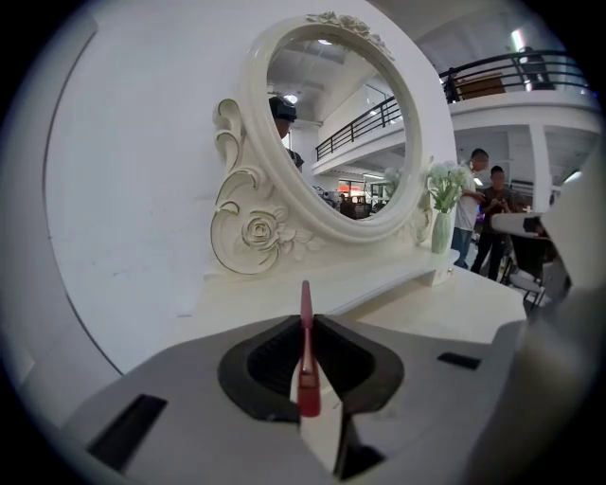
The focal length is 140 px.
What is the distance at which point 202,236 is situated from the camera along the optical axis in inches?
9.31

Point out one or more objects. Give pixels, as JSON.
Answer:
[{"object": "pencil", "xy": [305, 300]}]

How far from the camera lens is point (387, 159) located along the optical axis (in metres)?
3.575

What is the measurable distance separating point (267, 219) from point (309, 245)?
100 mm

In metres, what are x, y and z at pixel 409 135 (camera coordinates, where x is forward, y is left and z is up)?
(0.343, -0.345, 0.357)

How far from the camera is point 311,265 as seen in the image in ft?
0.976

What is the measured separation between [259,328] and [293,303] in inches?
5.01

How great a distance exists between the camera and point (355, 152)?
399.0 cm

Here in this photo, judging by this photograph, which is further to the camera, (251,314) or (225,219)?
(225,219)

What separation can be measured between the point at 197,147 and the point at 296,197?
214 mm

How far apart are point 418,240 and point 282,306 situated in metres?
0.491

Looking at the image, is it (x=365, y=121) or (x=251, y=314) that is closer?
(x=251, y=314)

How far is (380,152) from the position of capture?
10.858ft

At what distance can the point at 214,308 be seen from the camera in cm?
19.3

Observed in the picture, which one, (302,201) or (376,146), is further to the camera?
(376,146)

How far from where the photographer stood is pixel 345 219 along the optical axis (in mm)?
284

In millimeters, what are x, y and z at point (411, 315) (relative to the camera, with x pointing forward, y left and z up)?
(254, -236, -163)

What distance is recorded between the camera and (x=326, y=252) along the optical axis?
0.303 meters
